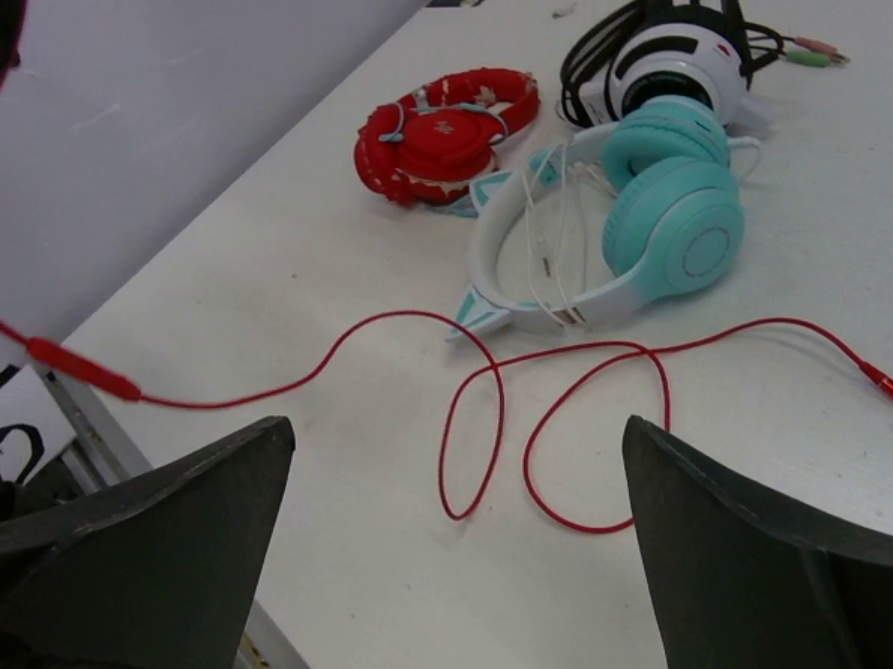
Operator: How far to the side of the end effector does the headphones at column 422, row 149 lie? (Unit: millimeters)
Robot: About 46 mm to the left.
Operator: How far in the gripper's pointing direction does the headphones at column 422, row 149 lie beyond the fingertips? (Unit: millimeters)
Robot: 382 mm from the fingertips.
